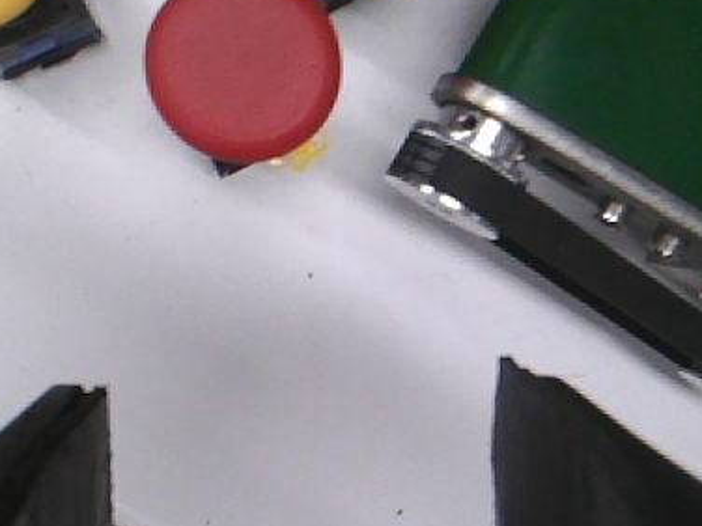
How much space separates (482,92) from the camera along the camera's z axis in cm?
18.6

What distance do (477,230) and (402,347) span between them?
0.070m

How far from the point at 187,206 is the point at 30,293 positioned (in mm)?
48

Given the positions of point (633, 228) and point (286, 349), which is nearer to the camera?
point (633, 228)

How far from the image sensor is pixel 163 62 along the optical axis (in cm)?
17.1

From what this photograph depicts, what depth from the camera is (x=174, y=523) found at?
0.834 feet

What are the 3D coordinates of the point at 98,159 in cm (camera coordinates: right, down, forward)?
(-6.8, -2.8, 24.4)

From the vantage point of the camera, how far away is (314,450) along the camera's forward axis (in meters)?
0.258

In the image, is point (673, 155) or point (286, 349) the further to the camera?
point (286, 349)

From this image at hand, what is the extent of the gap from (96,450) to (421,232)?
159mm

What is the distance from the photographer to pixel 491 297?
0.857 ft

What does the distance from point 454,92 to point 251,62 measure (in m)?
0.044

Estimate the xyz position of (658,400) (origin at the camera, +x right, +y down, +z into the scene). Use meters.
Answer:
(0.087, 0.039, 0.270)

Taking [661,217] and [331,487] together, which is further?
[331,487]

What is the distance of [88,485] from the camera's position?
4.19 inches

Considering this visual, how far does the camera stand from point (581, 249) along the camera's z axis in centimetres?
19.7

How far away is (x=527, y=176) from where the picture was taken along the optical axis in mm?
208

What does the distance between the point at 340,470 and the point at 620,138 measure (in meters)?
0.123

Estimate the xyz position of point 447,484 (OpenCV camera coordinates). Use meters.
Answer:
(0.027, 0.062, 0.263)

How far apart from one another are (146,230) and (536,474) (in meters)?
0.160

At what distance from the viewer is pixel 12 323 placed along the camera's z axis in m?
0.243
